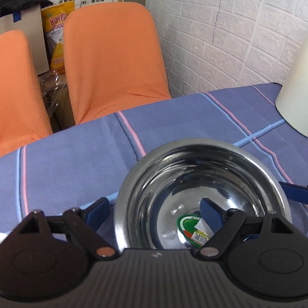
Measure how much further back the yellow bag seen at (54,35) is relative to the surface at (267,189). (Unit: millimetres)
About 497 mm
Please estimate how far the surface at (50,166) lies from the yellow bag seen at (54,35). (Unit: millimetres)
About 836 mm
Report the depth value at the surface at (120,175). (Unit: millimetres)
About 177 mm
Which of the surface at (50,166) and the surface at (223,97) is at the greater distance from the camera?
The surface at (223,97)
